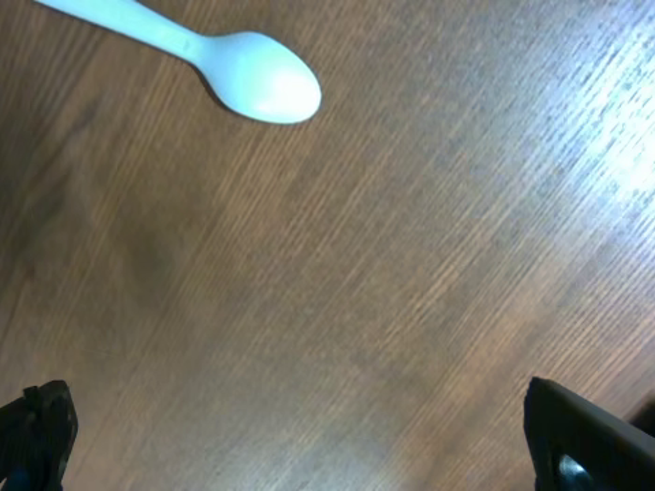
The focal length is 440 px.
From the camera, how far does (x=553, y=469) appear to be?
89mm

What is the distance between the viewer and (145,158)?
0.206 metres

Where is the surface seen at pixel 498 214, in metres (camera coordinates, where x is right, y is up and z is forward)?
(0.078, 0.014, 0.212)

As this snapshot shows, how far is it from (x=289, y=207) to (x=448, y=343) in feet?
0.349

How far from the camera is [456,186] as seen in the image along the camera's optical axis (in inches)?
8.19

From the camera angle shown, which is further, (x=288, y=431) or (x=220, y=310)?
(x=288, y=431)

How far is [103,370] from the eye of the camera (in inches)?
9.58

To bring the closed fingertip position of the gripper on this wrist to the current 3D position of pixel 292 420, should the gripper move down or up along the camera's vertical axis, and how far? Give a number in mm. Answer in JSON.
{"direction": "down", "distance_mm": 65}

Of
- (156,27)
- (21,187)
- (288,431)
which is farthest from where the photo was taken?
(288,431)

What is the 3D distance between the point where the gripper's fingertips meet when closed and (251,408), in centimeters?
16.8

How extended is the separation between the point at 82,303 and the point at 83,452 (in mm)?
103

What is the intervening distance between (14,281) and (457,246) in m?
0.235

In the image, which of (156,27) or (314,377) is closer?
(156,27)

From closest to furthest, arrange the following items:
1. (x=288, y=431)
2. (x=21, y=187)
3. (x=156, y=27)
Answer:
1. (x=156, y=27)
2. (x=21, y=187)
3. (x=288, y=431)

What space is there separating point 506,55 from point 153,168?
16.5 centimetres

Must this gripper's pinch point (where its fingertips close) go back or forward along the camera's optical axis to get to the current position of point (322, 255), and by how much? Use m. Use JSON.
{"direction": "forward", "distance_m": 0.125}

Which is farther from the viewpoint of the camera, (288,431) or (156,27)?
(288,431)

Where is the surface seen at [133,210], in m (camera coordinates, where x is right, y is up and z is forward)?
(-0.098, 0.017, 0.214)

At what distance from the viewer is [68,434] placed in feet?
0.294

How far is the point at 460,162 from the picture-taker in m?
0.205

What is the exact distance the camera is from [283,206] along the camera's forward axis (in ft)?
0.697

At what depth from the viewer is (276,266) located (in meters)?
0.222

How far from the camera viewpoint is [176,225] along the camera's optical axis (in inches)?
8.52

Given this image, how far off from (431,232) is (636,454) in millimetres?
150

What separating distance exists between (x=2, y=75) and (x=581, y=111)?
264 mm

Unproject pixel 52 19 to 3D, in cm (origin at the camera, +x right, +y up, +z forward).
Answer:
(-12.5, 10.3, 18.8)

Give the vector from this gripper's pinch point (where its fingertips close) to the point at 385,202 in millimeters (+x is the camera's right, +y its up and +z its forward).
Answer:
(35, 55, 116)
